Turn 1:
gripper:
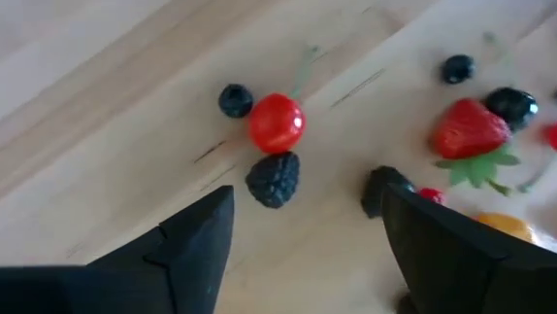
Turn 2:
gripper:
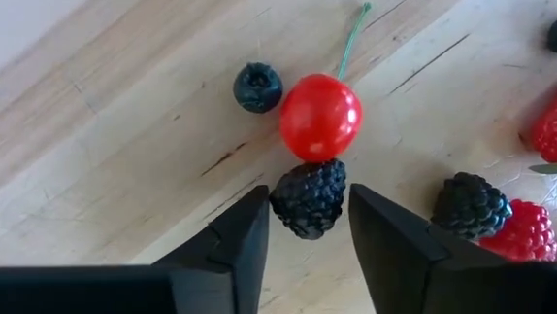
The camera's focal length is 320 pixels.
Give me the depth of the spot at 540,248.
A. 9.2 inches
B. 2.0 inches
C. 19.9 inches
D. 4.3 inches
D.
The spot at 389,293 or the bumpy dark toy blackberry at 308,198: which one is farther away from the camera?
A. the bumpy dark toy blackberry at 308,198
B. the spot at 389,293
A.
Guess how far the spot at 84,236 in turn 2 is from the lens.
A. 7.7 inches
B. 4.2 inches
B.
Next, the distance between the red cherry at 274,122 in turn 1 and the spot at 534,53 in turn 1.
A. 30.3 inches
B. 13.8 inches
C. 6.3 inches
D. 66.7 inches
C.
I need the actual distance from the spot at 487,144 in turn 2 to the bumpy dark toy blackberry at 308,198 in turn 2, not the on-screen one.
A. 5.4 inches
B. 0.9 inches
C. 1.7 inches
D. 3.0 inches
D.
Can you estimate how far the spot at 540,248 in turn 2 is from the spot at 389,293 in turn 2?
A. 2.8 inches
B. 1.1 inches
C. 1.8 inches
A.
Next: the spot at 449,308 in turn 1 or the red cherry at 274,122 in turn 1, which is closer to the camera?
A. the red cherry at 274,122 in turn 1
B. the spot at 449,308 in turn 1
B.
